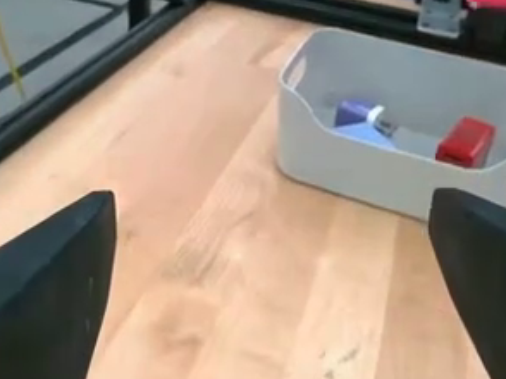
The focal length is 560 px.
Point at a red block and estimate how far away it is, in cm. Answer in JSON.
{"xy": [465, 145], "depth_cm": 42.6}
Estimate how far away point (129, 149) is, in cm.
46.5
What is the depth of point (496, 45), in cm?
67.3
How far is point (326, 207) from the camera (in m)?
0.422
